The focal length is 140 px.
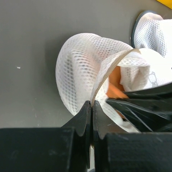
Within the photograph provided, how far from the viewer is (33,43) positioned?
0.693 feet

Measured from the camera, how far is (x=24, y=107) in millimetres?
211

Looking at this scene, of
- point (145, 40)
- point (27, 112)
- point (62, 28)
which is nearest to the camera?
point (27, 112)

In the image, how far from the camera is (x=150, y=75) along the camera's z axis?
213 millimetres

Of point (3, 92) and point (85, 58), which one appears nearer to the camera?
point (85, 58)

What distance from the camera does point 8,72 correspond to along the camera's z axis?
19.5cm

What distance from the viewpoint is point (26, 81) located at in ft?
0.690

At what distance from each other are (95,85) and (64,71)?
0.057 metres

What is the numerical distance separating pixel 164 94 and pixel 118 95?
6.1 cm

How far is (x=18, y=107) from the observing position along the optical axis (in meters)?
0.206

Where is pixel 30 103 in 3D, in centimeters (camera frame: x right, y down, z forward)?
(-8.4, 2.6, 21.7)

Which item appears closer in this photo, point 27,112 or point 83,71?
point 83,71

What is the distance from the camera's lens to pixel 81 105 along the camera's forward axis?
16.0 cm

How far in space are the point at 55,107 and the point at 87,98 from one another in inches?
4.26

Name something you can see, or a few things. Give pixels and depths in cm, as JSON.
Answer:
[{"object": "little orange bra", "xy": [115, 90], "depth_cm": 19.9}]

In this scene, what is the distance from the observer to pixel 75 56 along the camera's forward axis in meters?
0.172

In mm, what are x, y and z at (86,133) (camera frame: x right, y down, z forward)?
(1, 25, 73)

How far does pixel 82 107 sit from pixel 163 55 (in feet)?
0.980
